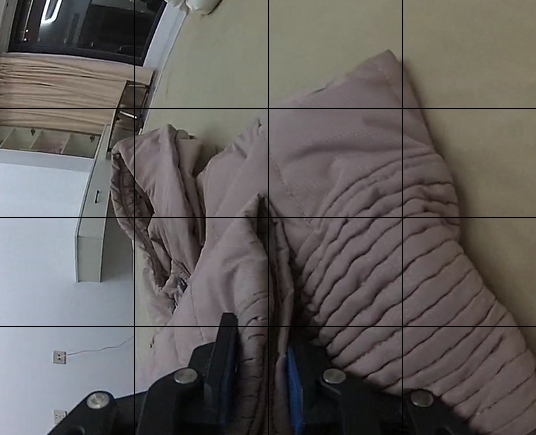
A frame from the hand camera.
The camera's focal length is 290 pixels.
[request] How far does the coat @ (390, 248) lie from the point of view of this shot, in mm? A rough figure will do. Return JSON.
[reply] {"estimate_mm": 80}
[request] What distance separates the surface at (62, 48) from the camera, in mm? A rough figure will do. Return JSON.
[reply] {"estimate_mm": 1793}
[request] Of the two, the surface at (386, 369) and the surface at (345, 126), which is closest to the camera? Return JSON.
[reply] {"estimate": "surface at (386, 369)"}
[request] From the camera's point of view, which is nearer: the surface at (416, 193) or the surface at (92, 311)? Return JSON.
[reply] {"estimate": "surface at (416, 193)"}
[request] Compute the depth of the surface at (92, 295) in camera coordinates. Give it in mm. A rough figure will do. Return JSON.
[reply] {"estimate_mm": 1674}
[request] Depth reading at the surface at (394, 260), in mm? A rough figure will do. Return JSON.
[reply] {"estimate_mm": 78}
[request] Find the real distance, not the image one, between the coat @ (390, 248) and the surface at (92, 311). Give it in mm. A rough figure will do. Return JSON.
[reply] {"estimate_mm": 2019}
